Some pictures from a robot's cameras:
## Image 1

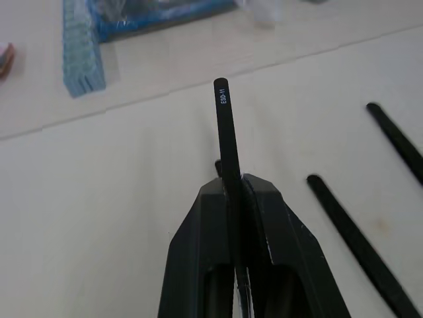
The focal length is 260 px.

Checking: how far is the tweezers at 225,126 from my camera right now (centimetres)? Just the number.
10.3
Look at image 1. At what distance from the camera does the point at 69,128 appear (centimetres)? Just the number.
19.7
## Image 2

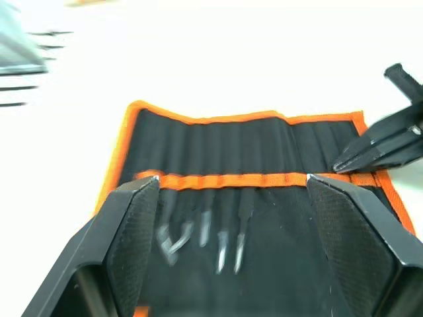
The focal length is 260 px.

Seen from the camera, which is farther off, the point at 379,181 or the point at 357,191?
point at 379,181
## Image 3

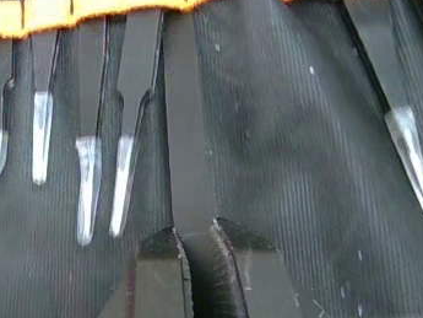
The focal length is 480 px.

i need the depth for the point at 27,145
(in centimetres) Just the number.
11.8
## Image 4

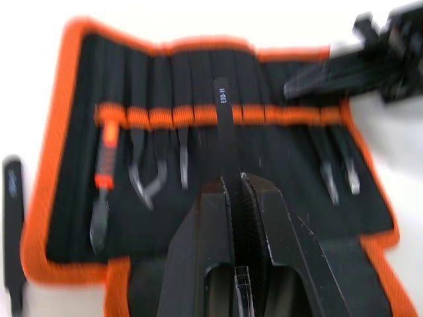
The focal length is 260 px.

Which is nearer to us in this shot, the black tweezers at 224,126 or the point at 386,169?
black tweezers at 224,126
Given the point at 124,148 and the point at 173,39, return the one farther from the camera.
point at 173,39
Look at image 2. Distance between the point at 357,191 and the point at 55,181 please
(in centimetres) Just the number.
22.5
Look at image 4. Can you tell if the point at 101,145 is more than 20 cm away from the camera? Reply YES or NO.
NO
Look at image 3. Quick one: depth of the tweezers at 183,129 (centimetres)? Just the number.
11.5
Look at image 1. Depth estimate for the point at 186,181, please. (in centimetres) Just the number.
15.1
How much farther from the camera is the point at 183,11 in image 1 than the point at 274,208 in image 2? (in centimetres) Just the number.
7.8
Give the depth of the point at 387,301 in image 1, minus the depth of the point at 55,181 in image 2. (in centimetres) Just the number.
-11.3
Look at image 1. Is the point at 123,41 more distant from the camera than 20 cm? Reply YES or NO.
YES
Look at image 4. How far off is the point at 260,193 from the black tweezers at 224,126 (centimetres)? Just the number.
4.2
